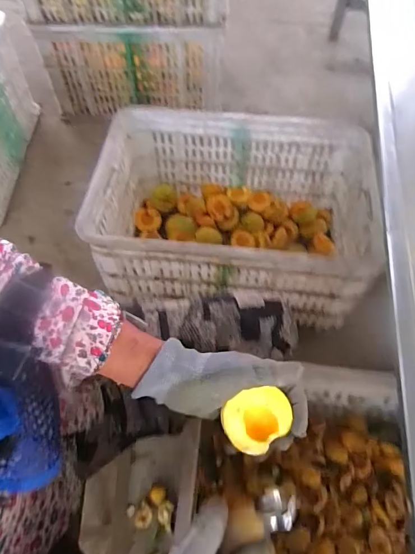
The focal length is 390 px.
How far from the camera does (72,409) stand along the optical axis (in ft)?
1.345

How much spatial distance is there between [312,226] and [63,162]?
0.718 m

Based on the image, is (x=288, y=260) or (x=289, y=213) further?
(x=289, y=213)

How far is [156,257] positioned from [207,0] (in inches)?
27.10

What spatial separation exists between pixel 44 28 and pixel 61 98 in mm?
217

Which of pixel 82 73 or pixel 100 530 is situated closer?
pixel 100 530

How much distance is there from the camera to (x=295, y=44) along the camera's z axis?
1.517 metres

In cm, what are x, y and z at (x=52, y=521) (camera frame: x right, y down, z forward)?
(-14.0, 22.1, 35.4)

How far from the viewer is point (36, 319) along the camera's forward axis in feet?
1.091

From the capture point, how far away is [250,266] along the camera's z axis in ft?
2.170

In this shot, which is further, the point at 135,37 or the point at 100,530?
the point at 135,37

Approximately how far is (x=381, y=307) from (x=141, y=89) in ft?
2.930

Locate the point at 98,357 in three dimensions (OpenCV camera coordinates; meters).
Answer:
(-0.096, 0.071, 0.344)

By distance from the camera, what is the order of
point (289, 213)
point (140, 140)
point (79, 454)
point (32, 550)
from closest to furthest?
point (32, 550) → point (79, 454) → point (140, 140) → point (289, 213)

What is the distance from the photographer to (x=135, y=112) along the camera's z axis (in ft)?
2.634

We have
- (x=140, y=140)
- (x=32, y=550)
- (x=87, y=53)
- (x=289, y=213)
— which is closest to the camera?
(x=32, y=550)

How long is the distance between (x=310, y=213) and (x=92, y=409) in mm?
719

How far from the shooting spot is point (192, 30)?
0.990 meters

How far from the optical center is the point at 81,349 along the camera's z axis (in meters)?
0.344

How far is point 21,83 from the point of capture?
1099mm

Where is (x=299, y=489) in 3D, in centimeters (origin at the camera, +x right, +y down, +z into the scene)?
(14.2, 32.8, 60.4)

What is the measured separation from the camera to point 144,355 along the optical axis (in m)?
0.342

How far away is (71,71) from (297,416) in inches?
43.90
